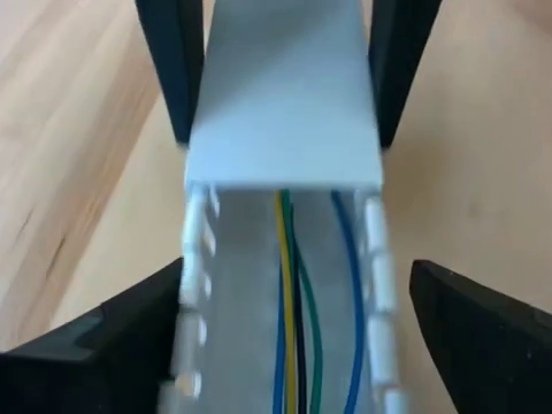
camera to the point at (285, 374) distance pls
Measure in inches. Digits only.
5.3
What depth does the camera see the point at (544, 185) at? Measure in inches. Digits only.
6.7
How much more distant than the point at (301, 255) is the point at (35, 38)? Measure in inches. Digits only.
2.7
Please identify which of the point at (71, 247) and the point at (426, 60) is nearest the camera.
point at (71, 247)
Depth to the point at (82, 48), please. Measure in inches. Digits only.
8.5
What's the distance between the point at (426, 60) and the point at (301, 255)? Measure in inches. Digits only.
5.3
